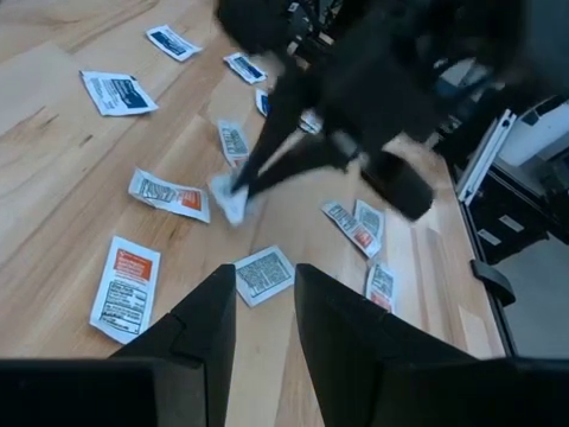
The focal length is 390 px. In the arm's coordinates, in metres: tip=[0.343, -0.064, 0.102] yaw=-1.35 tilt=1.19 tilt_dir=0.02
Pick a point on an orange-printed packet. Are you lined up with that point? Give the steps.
Orange-printed packet: at (120, 313)
Where the gripper would land if it went straight down: (147, 411)
Error right in the picture ≈ -0.023 m
Error up in the picture ≈ 0.044 m
Picture right, in the arm's axes = (cos(yaw), sin(yaw)) = (cos(-1.35), sin(-1.35)) = (0.219, -0.976)
Picture up, in the arm's axes = (-sin(yaw), cos(yaw)) = (0.976, 0.219)
Move = error right · picture right + error up · picture up = -0.023 · (0.219, -0.976) + 0.044 · (0.976, 0.219) = (0.038, 0.032) m
Goal = tip + move = (0.343, -0.064) + (0.038, 0.032) = (0.381, -0.032) m
Length of the move = √(0.038² + 0.032²) = 0.050 m
Lined up (within 0.02 m)? 0.050 ≥ 0.02, so no
